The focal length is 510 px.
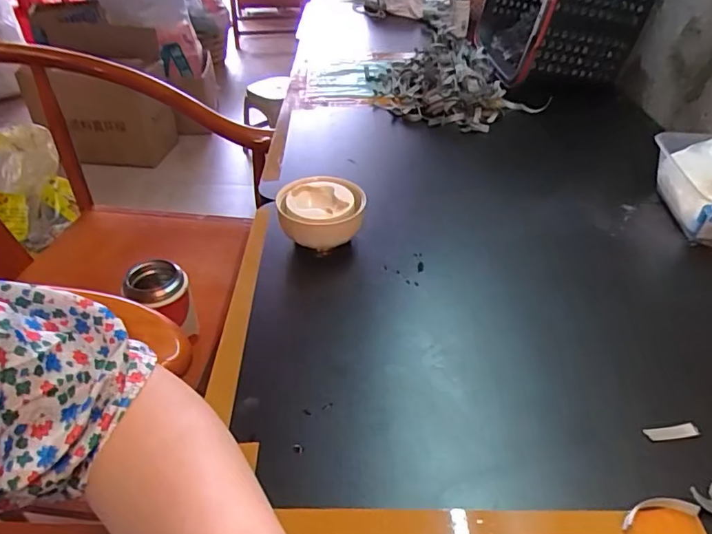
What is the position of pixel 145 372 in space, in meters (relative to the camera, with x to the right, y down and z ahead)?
(-0.136, 0.069, 0.333)

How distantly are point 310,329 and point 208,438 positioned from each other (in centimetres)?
16.9

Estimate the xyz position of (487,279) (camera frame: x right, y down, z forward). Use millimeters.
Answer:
(131, 12, 515)

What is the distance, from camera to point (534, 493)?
339 millimetres

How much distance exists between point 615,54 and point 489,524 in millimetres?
865

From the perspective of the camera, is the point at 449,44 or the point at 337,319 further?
the point at 449,44

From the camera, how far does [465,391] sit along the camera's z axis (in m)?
0.402

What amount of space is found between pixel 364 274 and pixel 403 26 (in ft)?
3.929

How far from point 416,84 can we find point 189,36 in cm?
176.1

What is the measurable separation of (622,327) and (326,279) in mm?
276

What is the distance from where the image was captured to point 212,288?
3.760 ft

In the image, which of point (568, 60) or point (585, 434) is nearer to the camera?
point (585, 434)

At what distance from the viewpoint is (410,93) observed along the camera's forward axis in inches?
35.12

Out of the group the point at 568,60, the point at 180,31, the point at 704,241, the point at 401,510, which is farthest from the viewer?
the point at 180,31

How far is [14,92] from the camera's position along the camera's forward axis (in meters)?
2.033

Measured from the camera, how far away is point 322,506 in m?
0.330

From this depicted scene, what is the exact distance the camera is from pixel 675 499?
32.7cm

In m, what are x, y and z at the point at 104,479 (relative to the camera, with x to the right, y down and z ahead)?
(-0.143, 0.120, 0.291)

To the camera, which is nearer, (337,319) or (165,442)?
(165,442)

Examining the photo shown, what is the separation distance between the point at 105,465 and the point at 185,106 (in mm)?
814

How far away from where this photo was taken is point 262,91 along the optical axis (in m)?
2.262

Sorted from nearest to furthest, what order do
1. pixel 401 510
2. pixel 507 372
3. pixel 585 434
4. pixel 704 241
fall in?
pixel 401 510 < pixel 585 434 < pixel 507 372 < pixel 704 241

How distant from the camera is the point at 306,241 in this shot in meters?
0.522
